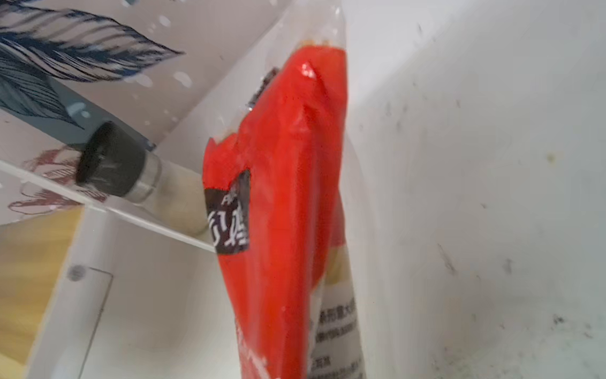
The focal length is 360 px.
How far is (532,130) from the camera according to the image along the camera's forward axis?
23.4cm

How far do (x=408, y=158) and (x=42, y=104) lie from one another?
506 millimetres

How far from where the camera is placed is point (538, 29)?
259 mm

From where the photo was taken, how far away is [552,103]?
0.765 ft

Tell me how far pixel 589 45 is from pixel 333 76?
0.237 meters

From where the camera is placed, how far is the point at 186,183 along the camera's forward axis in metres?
0.363

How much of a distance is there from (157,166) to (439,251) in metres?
0.257

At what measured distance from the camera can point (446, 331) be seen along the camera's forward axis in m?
0.215

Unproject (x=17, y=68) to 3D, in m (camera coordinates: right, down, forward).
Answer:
(-0.372, -0.147, 0.459)

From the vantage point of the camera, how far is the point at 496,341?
19.9cm

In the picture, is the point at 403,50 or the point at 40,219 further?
the point at 403,50

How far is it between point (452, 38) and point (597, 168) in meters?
0.145

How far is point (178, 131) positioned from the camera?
519 millimetres

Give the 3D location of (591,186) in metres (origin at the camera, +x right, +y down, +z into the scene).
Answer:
(0.157, -0.001, 0.204)

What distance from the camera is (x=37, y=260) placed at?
206 millimetres

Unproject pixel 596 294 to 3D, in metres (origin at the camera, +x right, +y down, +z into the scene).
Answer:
(0.146, 0.049, 0.184)

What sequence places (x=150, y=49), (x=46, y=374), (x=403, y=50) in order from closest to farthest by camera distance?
1. (x=46, y=374)
2. (x=403, y=50)
3. (x=150, y=49)

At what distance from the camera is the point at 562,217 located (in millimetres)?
205

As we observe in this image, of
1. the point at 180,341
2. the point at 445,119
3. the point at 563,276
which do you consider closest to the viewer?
the point at 563,276

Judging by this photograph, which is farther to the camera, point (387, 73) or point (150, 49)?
point (150, 49)

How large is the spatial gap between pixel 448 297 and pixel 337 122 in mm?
178

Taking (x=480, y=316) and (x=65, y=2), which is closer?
(x=480, y=316)

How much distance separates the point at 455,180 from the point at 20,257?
293 mm
